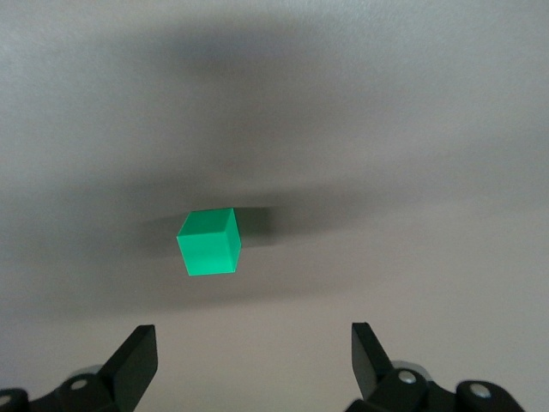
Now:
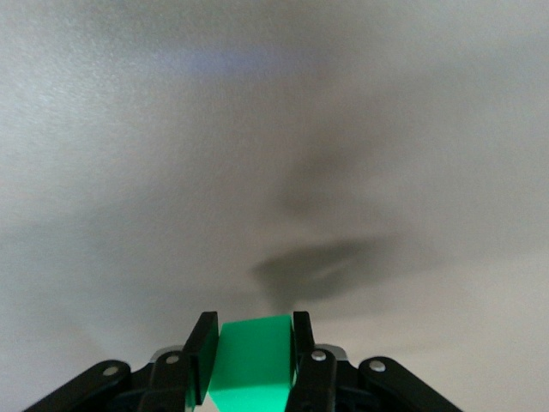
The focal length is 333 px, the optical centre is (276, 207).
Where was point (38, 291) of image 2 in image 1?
[11, 189]
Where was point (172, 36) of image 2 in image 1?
[165, 27]
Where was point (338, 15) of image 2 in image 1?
[258, 39]
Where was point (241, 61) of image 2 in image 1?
[202, 51]
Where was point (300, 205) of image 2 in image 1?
[223, 151]
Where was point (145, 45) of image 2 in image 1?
[147, 28]
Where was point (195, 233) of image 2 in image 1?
[149, 159]
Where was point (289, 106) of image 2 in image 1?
[225, 84]
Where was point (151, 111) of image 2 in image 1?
[140, 68]
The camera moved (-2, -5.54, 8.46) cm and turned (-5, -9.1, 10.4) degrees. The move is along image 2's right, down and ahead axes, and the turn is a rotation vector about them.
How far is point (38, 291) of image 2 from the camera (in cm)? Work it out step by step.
In image 1: (11, 189)
Lens distortion: small
Corrected for the turn = (11, 189) rotated by (5, 9.1, -10.4) degrees = (86, 202)
Shift in y = 202 − 291 = -89 px
Pixels from centre = 202 − 207 = -5 px
Depth = (focal length × move down − pixels from centre × move ahead) ÷ shift = (333 × (-5.54) − (-5) × 8.46) ÷ (-89) = (-1844.82 − (-42.3)) ÷ (-89) = -1802.52 ÷ (-89) = 20.3 cm
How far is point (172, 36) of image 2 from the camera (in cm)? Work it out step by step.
In image 1: (165, 27)
Lens distortion: small
Corrected for the turn = (165, 27) rotated by (5, 9.1, -10.4) degrees = (184, 16)
Shift in y = 16 − 36 = -20 px
Pixels from centre = 16 − 207 = -191 px
Depth = (focal length × move down − pixels from centre × move ahead) ÷ shift = (333 × (-5.54) − (-191) × 8.46) ÷ (-20) = (-1844.82 − (-1615.86)) ÷ (-20) = -228.96 ÷ (-20) = 11.4 cm
